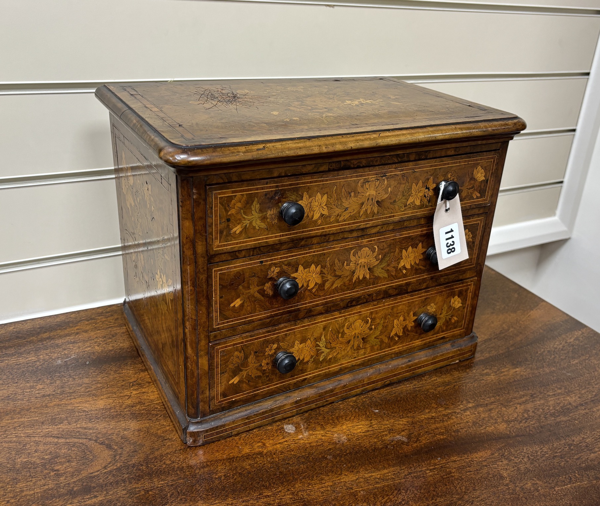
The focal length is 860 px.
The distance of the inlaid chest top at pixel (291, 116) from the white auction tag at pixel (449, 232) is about 19 centimeters.
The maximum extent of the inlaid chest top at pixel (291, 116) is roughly 36 centimeters.
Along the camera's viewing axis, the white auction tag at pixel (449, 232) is 80 centimeters out.
